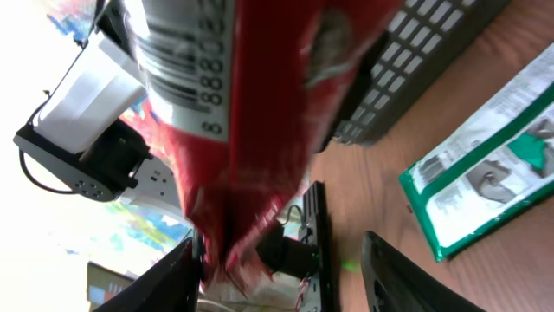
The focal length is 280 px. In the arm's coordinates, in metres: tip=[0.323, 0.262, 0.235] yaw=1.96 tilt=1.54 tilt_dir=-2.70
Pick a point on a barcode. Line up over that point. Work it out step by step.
Barcode: at (431, 168)
Going straight down, the gripper lands: below the picture
Gap right in the picture ≈ 0.001 m
Gap up in the picture ≈ 0.242 m
Picture right, in the arm's axes = (cos(yaw), sin(yaw)) = (cos(1.96), sin(1.96)) = (-0.379, 0.925)
Picture up, in the arm's axes = (-sin(yaw), cos(yaw)) = (-0.925, -0.379)
Move = gap right × picture right + gap up × picture up = 0.001 × (-0.379, 0.925) + 0.242 × (-0.925, -0.379) = (-0.224, -0.091) m
Goal = tip + move = (0.323, 0.262) + (-0.224, -0.091) = (0.099, 0.171) m
Length of the move = √((-0.224)² + (-0.091)²) = 0.242 m
Lined up before the move (within 0.02 m)? 0.242 ≥ 0.02, so no
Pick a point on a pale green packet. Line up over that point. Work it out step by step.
Pale green packet: at (481, 177)
Going straight down, the gripper lands: below the picture
Gap right in the picture ≈ 0.032 m
Gap up in the picture ≈ 0.175 m
Picture right, in the arm's axes = (cos(yaw), sin(yaw)) = (cos(1.96), sin(1.96)) = (-0.379, 0.925)
Picture up, in the arm's axes = (-sin(yaw), cos(yaw)) = (-0.925, -0.379)
Move = gap right × picture right + gap up × picture up = 0.032 × (-0.379, 0.925) + 0.175 × (-0.925, -0.379) = (-0.174, -0.037) m
Goal = tip + move = (0.323, 0.262) + (-0.174, -0.037) = (0.149, 0.225) m
Length of the move = √((-0.174)² + (-0.037)²) = 0.178 m
Lined up before the move (within 0.02 m)? 0.178 ≥ 0.02, so no
